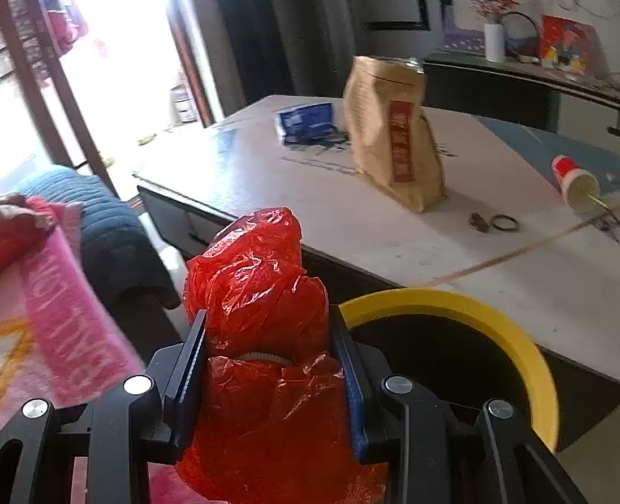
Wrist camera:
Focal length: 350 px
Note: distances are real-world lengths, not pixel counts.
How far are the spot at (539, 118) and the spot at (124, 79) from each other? Close to 261.3 cm.
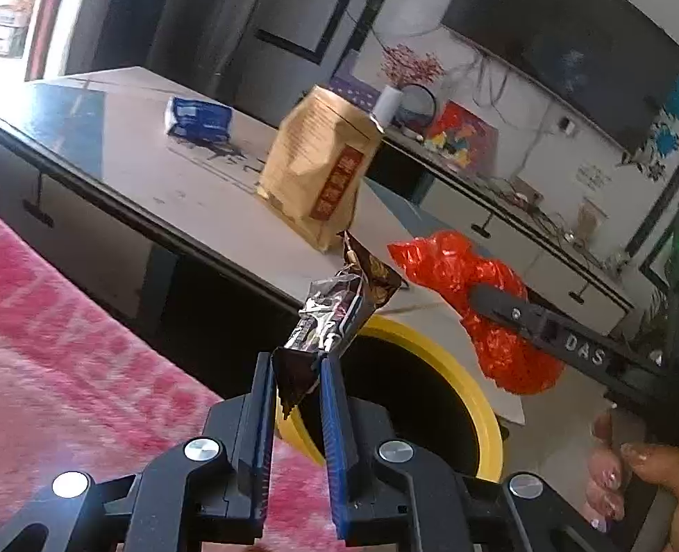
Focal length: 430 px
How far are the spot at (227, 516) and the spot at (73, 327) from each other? Close to 24.8 cm.
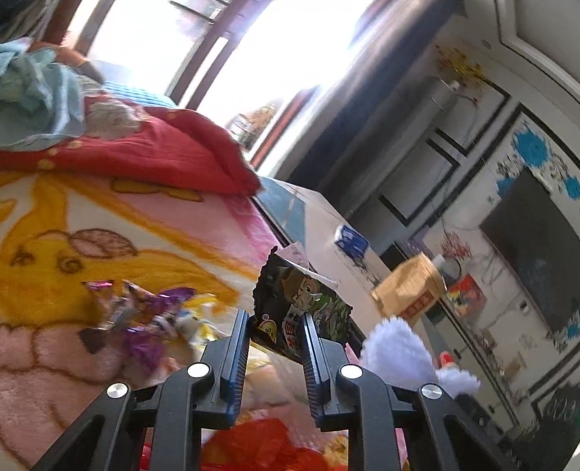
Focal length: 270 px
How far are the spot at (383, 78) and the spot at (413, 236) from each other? Close to 139.9 cm.
